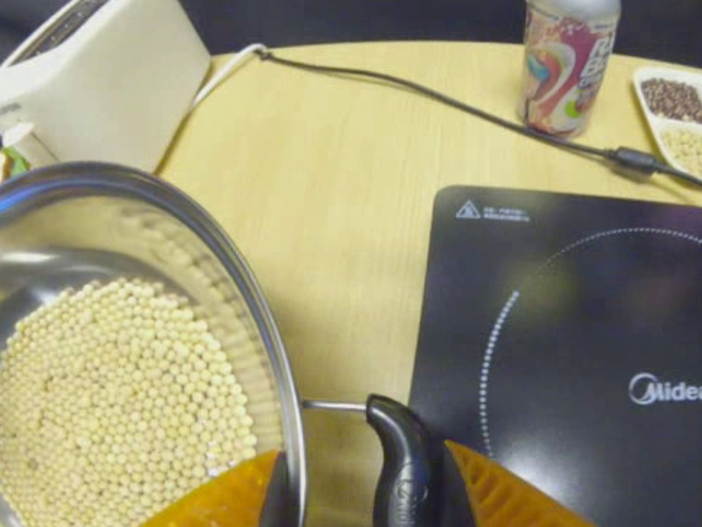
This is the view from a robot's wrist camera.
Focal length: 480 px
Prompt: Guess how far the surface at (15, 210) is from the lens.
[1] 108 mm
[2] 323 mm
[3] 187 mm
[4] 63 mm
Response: 3

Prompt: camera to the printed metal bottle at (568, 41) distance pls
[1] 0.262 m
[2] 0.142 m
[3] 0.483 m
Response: 1

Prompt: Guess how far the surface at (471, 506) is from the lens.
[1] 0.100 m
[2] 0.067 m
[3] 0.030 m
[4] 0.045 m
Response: 1

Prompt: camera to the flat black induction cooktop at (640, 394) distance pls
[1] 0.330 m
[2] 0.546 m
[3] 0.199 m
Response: 3

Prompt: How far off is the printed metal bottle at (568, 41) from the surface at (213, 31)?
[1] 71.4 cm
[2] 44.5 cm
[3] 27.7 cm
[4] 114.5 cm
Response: 2

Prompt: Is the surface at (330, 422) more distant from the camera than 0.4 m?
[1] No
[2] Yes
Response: 1

